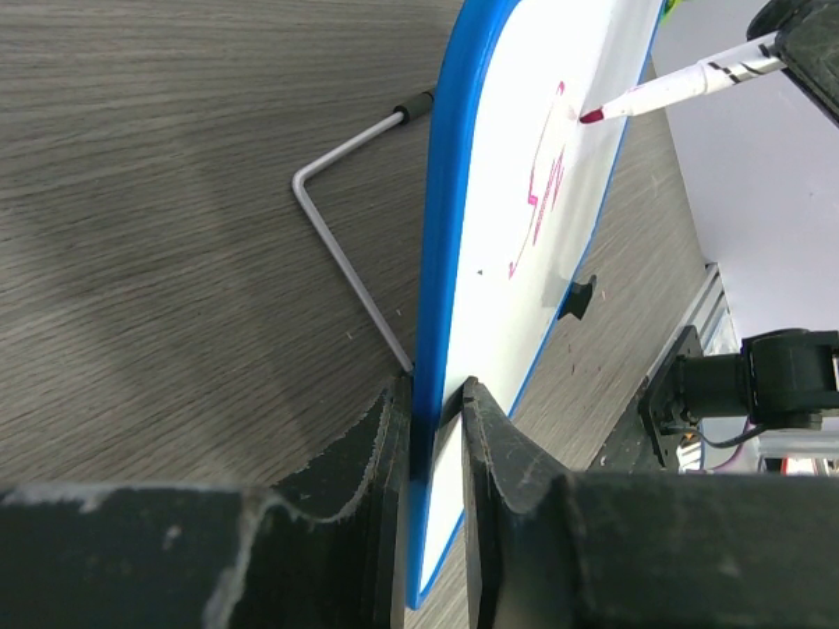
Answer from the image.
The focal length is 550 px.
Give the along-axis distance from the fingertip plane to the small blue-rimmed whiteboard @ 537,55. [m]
0.030 m or so.
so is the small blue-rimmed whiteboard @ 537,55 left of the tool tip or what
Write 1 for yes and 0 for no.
0
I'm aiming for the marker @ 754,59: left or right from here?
From what I can see, right.
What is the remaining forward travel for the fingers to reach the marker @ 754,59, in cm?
The marker @ 754,59 is 7.2 cm ahead.
